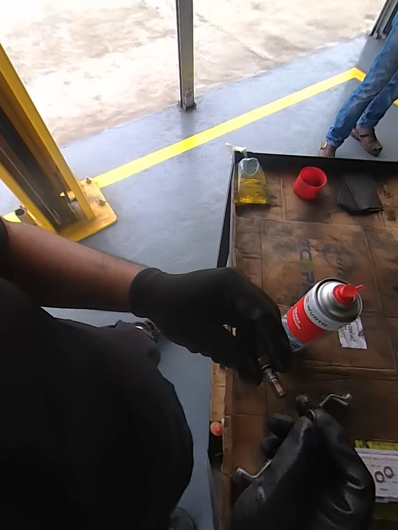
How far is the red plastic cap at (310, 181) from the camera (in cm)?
67.7
